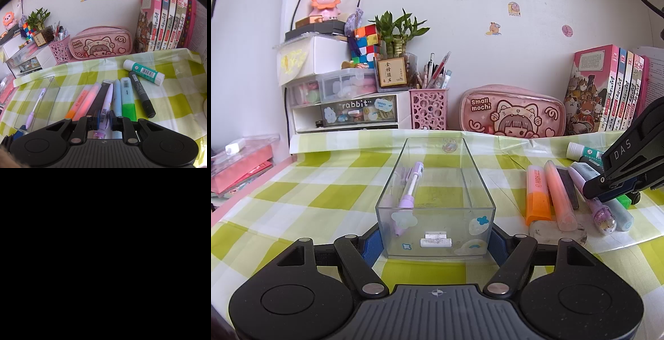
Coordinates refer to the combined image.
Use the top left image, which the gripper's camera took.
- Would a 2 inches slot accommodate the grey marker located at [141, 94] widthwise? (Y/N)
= Y
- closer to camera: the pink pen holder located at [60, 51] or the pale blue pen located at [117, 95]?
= pale blue pen
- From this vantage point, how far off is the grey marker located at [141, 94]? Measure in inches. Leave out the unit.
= 7.2
